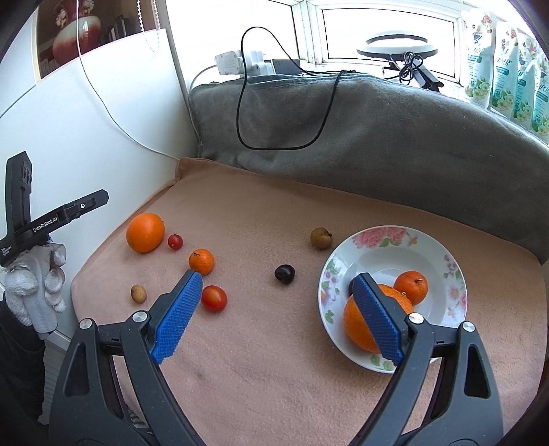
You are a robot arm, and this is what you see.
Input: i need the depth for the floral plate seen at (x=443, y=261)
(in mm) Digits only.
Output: 195
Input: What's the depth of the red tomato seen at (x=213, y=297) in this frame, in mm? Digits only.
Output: 221
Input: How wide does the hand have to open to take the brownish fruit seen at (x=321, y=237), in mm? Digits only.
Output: 29
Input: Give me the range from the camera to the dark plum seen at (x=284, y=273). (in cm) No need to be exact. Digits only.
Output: 24
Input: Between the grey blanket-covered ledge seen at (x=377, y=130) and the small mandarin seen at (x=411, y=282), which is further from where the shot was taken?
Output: grey blanket-covered ledge
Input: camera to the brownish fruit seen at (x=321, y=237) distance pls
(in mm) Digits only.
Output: 266
